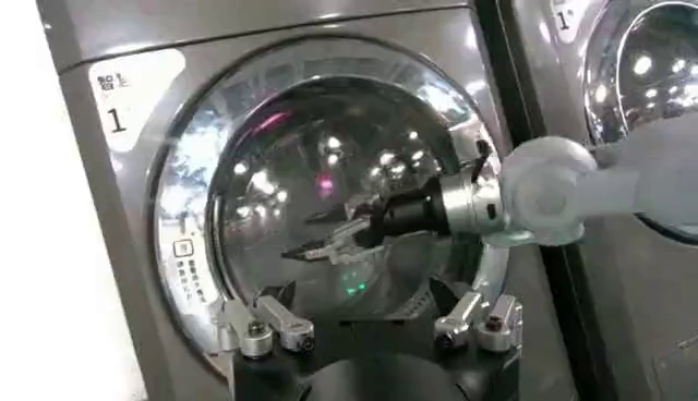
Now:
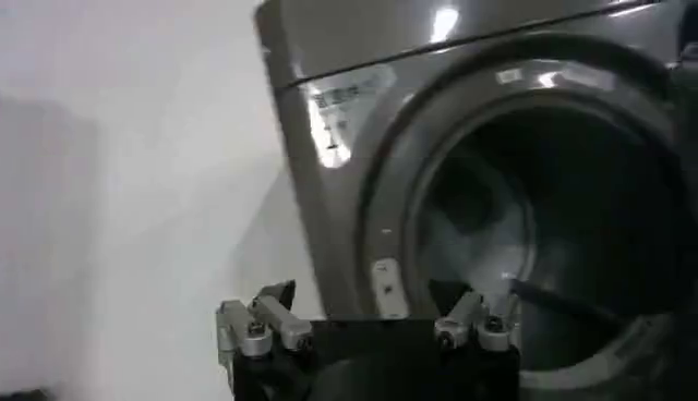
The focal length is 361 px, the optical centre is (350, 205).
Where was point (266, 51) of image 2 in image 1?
[47, 27]
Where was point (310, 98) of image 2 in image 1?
[94, 80]
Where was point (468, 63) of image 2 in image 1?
[259, 54]
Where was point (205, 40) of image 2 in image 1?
out of view
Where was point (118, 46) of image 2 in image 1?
out of view
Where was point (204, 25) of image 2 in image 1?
out of view
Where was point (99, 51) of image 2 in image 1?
out of view
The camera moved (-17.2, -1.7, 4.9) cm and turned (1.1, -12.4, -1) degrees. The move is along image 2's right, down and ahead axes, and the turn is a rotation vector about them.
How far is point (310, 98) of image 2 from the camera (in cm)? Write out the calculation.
Match in image 1: (94, 80)
Lens distortion: small
Without the rotation = (94, 80) rotated by (-1.1, 12.4, 1) degrees = (200, 98)
Disparity in x = 200 − 310 = -110 px
Pixels from centre = 200 − 350 = -150 px
Depth = (focal length × move right − pixels from centre × move ahead) ÷ disparity = (361 × (-17.2) − (-150) × 4.9) ÷ (-110) = (-6209.2 − (-735)) ÷ (-110) = -5474.2 ÷ (-110) = 49.8 cm
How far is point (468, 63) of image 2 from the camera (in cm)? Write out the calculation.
Match in image 1: (259, 54)
Lens distortion: small
Without the rotation = (259, 54) rotated by (-1.1, 12.4, 1) degrees = (342, 65)
Disparity in x = 342 − 468 = -126 px
Pixels from centre = 342 − 350 = -8 px
Depth = (focal length × move right − pixels from centre × move ahead) ÷ disparity = (361 × (-17.2) − (-8) × 4.9) ÷ (-126) = (-6209.2 − (-39.2)) ÷ (-126) = -6170 ÷ (-126) = 49.0 cm
